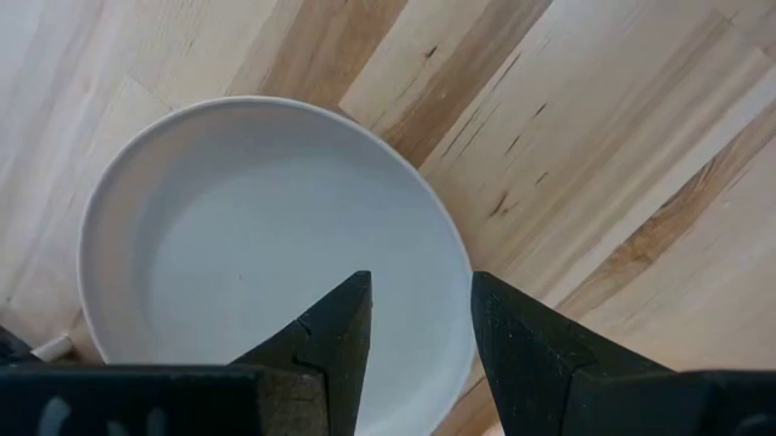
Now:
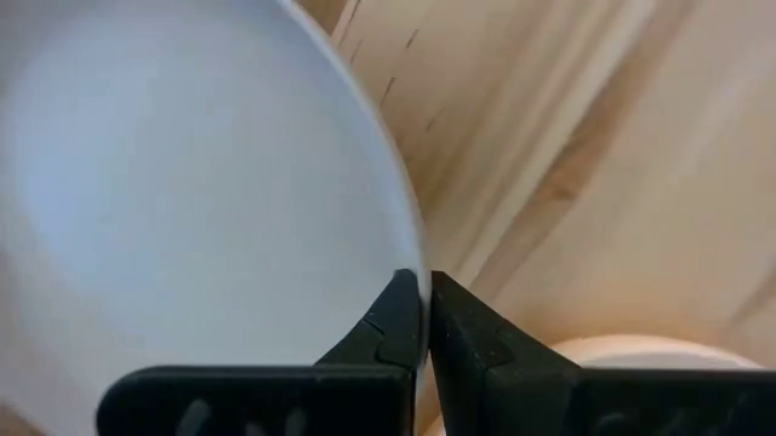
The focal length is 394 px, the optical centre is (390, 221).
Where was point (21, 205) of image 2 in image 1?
[199, 183]
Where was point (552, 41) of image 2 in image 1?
[655, 133]
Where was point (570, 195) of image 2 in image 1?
[649, 258]
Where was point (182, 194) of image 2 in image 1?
[326, 198]
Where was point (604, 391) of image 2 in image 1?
on the gripper
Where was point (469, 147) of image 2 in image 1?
[569, 204]
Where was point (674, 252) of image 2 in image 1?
[733, 327]
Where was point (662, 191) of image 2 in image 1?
[730, 272]
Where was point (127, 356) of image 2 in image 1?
[244, 319]
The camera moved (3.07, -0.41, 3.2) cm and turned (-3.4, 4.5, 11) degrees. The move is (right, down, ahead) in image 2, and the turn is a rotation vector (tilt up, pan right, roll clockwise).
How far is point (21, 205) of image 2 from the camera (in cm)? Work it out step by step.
In image 1: (199, 183)
Lens distortion: small
With the camera's turn undone = (199, 183) rotated by (3.4, -4.5, -11) degrees = (152, 199)
Parallax in x = 152 - 21 = 131 px
Pixels from centre = 152 - 390 = -238 px
Depth = (focal length × move right - pixels from centre × move ahead) / parallax = (394 × 3.07 - (-238) × 3.2) / 131 = (1209.58 - (-761.6)) / 131 = 1971.18 / 131 = 15.0 cm
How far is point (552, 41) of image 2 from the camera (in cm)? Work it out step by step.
In image 1: (655, 133)
Lens distortion: small
With the camera's turn undone = (655, 133) rotated by (3.4, -4.5, -11) degrees = (594, 68)
Parallax in x = 594 - 552 = 42 px
Pixels from centre = 594 - 390 = 204 px
Depth = (focal length × move right - pixels from centre × move ahead) / parallax = (394 × 3.07 - 204 × 3.2) / 42 = (1209.58 - 652.8) / 42 = 556.78 / 42 = 13.3 cm
